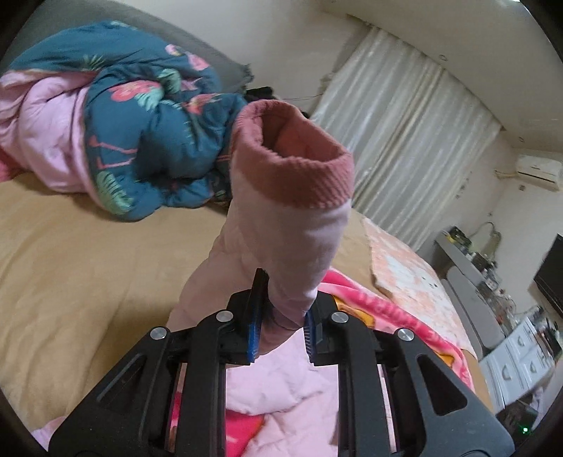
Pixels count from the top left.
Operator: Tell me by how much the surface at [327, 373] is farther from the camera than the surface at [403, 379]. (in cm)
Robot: 24.2 centimeters.
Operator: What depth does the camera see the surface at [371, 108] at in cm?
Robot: 214.6 centimeters.
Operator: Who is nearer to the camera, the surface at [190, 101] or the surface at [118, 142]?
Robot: The surface at [118, 142].
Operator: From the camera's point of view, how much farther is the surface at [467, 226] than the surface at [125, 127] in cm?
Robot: 186.2 centimeters.
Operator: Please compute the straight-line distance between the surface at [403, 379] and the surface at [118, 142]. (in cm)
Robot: 51.6 centimeters.
